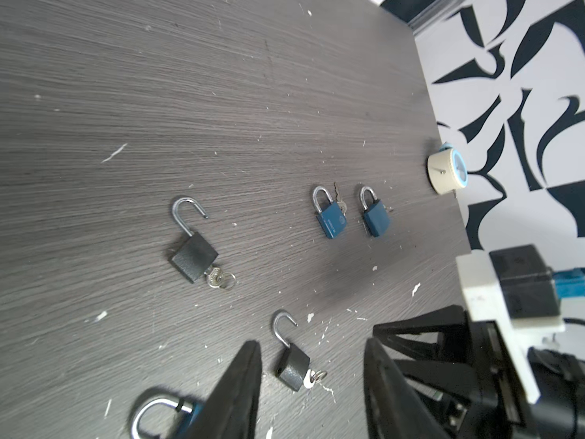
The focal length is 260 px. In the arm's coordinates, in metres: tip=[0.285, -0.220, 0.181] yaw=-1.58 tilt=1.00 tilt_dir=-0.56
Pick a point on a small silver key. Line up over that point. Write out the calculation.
Small silver key: pixel (343, 204)
Spot straight below the gripper: (176, 328)
Gap right in the picture ≈ 0.200 m
Gap up in the picture ≈ 0.143 m
Picture right, in the arm's axes = (cos(yaw), sin(yaw)) = (cos(-1.58), sin(-1.58)) = (-0.009, -1.000)
Picture up, in the arm's axes = (-sin(yaw), cos(yaw)) = (1.000, -0.009)
Move = gap right · picture right + gap up · picture up = 0.200 · (-0.009, -1.000) + 0.143 · (1.000, -0.009) = (0.141, -0.201) m
Goal = tip + move = (0.285, -0.220) + (0.141, -0.201) = (0.426, -0.421) m
Length of the move = √(0.141² + (-0.201)²) = 0.246 m
Lined up before the move (within 0.02 m)? 0.246 ≥ 0.02, so no
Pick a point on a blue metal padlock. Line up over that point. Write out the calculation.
Blue metal padlock: pixel (377, 219)
Spot straight below the gripper: (176, 328)
Gap right in the picture ≈ 0.258 m
Gap up in the picture ≈ 0.129 m
Picture right, in the arm's axes = (cos(yaw), sin(yaw)) = (cos(-1.58), sin(-1.58)) = (-0.009, -1.000)
Picture up, in the arm's axes = (-sin(yaw), cos(yaw)) = (1.000, -0.009)
Move = gap right · picture right + gap up · picture up = 0.258 · (-0.009, -1.000) + 0.129 · (1.000, -0.009) = (0.127, -0.259) m
Goal = tip + move = (0.285, -0.220) + (0.127, -0.259) = (0.412, -0.479) m
Length of the move = √(0.127² + (-0.259)²) = 0.288 m
Lined up before the move (within 0.02 m)? 0.288 ≥ 0.02, so no
